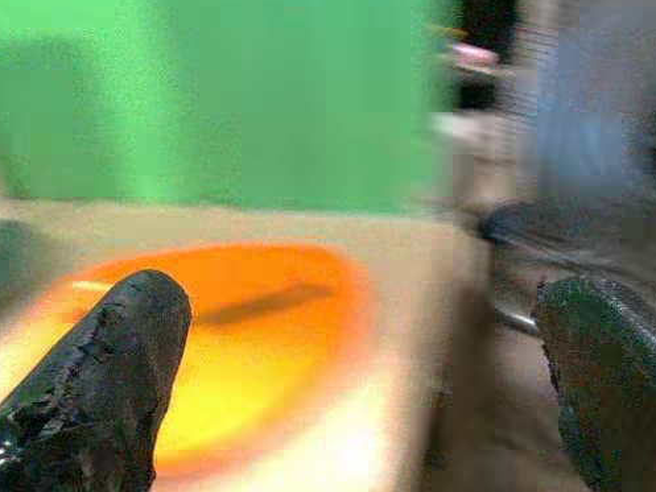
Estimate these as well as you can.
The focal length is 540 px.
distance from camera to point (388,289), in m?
0.384 m
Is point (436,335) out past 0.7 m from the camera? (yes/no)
no
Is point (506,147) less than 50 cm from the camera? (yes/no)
no
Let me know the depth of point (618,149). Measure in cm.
65.4 cm
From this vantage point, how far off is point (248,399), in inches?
11.5 in
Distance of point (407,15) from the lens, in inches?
16.2 in
